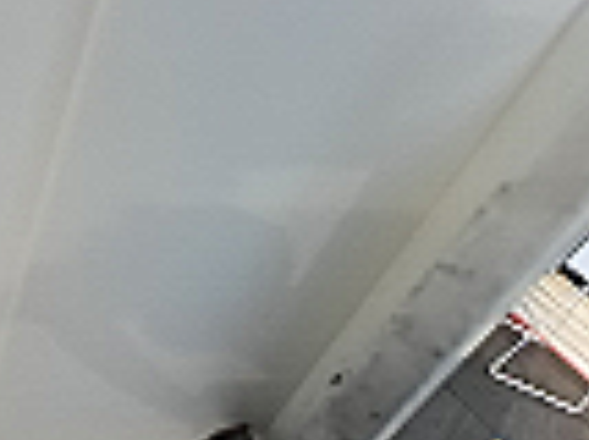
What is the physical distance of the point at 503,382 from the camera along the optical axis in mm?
2111

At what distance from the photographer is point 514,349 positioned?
240.5 centimetres

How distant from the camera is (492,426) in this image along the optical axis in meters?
1.830

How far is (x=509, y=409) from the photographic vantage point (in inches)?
77.25

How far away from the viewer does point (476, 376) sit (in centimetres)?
205.5

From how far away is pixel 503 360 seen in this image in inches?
88.90

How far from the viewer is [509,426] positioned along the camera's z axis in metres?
1.876

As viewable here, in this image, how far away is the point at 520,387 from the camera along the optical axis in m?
2.139
